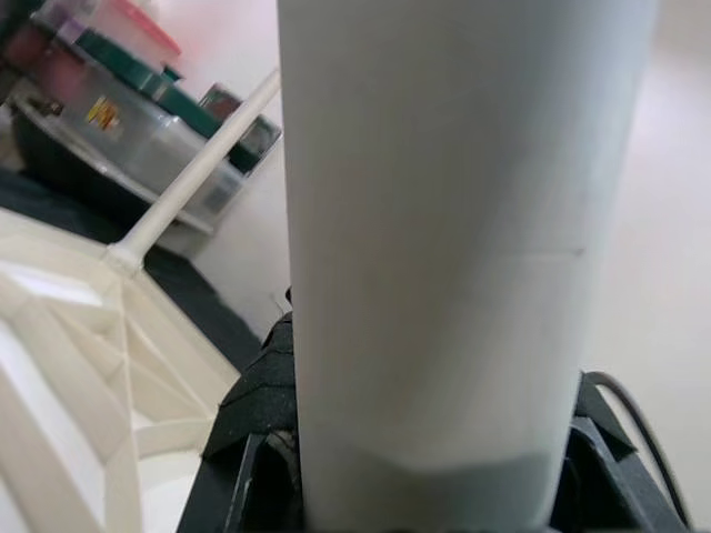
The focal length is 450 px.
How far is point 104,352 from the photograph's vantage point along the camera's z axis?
0.418 meters

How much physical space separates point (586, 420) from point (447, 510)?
0.087ft

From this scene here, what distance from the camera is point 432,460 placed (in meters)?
0.062

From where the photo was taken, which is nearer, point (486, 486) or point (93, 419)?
point (486, 486)

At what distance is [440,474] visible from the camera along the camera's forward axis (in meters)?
0.063

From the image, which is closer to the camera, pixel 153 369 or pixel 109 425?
pixel 109 425

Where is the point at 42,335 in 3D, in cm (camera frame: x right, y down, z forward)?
(-26.4, 5.6, 37.7)

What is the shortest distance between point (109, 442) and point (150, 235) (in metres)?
0.346

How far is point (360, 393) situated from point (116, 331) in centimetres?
48.3

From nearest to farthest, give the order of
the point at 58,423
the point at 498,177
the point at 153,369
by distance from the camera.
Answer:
the point at 498,177
the point at 58,423
the point at 153,369

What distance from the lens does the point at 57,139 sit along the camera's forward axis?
676 mm

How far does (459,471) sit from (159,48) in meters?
1.048

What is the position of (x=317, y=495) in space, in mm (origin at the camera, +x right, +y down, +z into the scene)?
(-6, 34, 67)

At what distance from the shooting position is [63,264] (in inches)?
20.54

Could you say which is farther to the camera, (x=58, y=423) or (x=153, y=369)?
(x=153, y=369)

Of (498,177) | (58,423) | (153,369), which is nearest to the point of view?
(498,177)

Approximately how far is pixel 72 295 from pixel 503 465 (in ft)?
1.772

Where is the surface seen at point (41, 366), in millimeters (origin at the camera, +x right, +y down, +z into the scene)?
(-253, 78, 360)

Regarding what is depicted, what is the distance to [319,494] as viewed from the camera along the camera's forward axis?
67 mm

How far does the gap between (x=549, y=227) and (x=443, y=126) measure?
0.017m

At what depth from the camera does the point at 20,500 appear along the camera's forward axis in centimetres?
25.1

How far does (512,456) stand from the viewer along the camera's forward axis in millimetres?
64

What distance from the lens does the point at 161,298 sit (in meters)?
0.600
